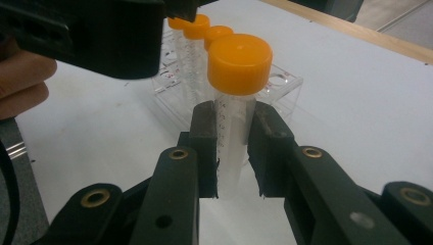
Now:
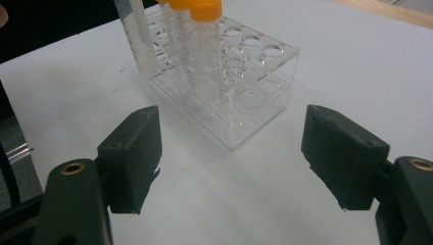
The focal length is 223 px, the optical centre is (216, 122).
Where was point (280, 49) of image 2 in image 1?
[284, 78]
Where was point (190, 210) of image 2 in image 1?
hidden
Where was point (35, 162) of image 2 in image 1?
[36, 174]
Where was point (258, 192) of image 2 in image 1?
[258, 215]
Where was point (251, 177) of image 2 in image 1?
[252, 199]
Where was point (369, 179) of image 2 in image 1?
on the gripper
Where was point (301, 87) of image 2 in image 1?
[301, 111]
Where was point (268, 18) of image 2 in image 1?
[269, 41]
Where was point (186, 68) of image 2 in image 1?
[193, 90]
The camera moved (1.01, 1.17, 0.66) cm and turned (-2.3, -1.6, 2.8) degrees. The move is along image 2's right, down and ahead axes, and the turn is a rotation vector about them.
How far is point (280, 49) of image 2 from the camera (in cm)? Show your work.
Match in image 1: (284, 78)
Lens distortion: small
With the camera's turn undone = (284, 78) rotated by (2.3, 1.6, -2.8) degrees = (289, 65)
Parallax in y = 65 − 49 = 16 px
Pixels from centre = 65 − 122 = -57 px
Depth = (focal length × move down − pixels from centre × move ahead) ÷ parallax = (223 × 1.17 − (-57) × 0.66) ÷ 16 = (260.91 − (-37.62)) ÷ 16 = 298.53 ÷ 16 = 18.7 cm
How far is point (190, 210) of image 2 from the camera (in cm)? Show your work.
Match in image 1: hidden, so can't triangulate
Depth by eye ≈ 17.6 cm
